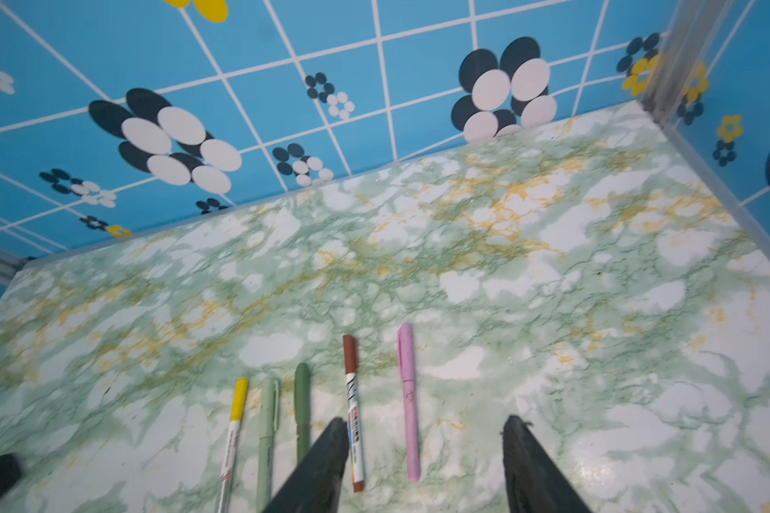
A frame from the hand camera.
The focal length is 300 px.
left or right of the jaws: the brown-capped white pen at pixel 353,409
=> left
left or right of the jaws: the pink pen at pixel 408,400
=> left
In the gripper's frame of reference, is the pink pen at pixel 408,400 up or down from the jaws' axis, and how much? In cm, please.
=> down: 16.1 cm
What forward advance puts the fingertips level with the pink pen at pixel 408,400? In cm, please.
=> 14.5 cm
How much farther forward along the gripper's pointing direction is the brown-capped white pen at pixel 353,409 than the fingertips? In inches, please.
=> 5.8 in
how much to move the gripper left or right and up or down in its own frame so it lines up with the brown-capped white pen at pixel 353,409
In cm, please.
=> left: 6.8 cm, down: 17.5 cm
